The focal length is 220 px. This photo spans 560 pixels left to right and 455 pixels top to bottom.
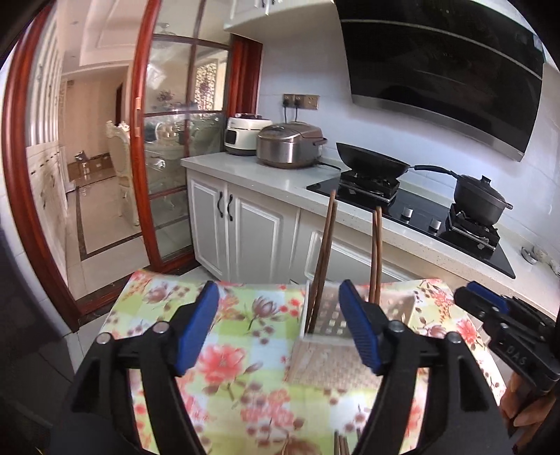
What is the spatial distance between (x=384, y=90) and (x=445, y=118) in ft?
0.992

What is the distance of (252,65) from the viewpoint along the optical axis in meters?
1.193

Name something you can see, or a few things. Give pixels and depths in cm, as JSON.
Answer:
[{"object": "white kitchen counter", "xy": [266, 177], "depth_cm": 83.3}, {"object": "floral tablecloth", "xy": [238, 364], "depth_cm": 27.9}, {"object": "pale perforated utensil basket", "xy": [329, 317], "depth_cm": 26.2}]

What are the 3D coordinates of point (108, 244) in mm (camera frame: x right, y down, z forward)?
(-1629, 136, 1591)

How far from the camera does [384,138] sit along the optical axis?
94.1 centimetres

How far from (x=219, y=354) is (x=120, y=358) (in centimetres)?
27.5

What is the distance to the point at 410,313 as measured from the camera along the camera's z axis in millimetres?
229

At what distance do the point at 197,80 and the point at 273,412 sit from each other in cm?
156.1

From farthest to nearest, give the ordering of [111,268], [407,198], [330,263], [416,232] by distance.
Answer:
[111,268] > [407,198] > [330,263] > [416,232]

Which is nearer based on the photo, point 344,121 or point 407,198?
point 407,198

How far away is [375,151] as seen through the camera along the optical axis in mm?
993

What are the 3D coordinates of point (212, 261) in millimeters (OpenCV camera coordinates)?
(-399, 189, 1255)

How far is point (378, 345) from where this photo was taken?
70 mm

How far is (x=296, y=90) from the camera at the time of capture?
1.141 meters

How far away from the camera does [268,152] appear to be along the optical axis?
0.955m

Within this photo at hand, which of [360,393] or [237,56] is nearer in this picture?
[360,393]

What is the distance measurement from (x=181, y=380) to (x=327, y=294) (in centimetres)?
24.7

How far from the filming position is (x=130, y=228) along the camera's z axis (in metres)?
1.870
